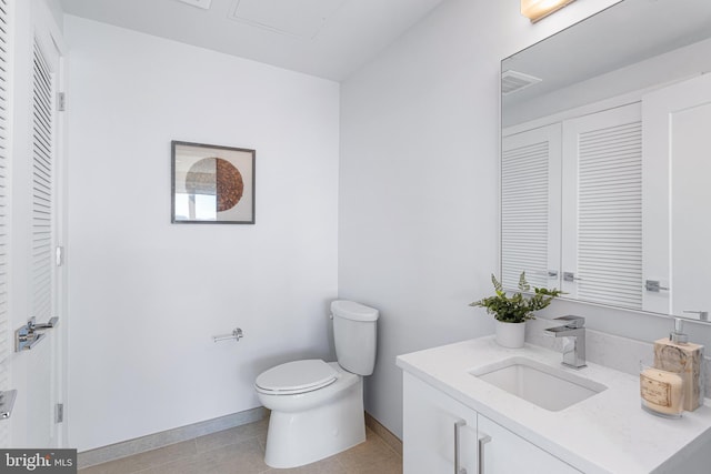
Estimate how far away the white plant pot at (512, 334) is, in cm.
130.1
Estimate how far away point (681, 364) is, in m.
0.861
